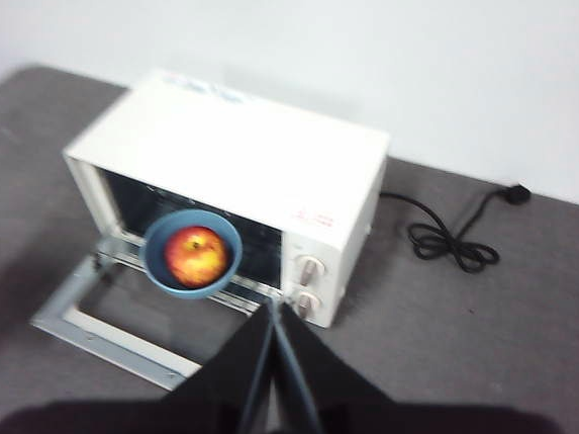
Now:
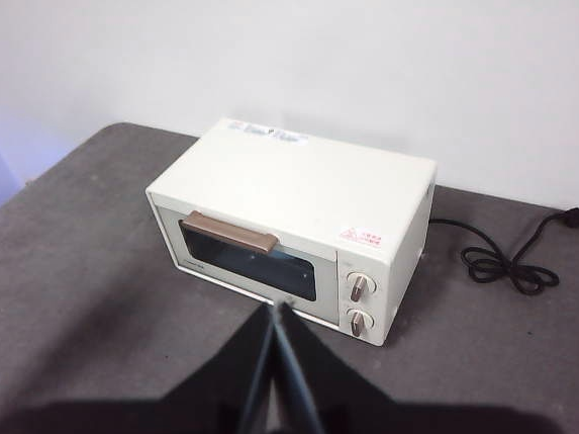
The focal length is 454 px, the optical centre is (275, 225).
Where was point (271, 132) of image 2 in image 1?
[213, 90]
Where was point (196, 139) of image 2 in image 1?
[126, 90]
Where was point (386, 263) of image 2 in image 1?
[338, 247]
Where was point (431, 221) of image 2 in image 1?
[380, 196]
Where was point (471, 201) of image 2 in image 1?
[418, 174]
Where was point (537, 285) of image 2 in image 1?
[478, 263]
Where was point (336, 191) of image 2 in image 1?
[287, 165]
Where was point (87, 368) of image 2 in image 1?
[0, 356]
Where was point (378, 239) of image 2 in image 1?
[330, 220]
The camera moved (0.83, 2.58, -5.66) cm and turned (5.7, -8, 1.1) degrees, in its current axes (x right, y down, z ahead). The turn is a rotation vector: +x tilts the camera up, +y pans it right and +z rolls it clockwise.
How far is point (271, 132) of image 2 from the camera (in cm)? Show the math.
Match in image 1: (213, 90)
Lens distortion: small
Corrected for the turn = (213, 90) rotated by (-5.7, 8, -1.1) degrees = (275, 140)
Shift in y = 140 - 132 = 8 px, too small to triangulate
Depth by eye ≈ 72.1 cm
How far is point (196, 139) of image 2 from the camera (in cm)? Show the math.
Match in image 1: (126, 90)
Lens distortion: small
Corrected for the turn = (126, 90) rotated by (-5.7, 8, -1.1) degrees = (194, 144)
Shift in y = 144 - 139 = 5 px, too small to triangulate
Depth by eye ≈ 111.0 cm
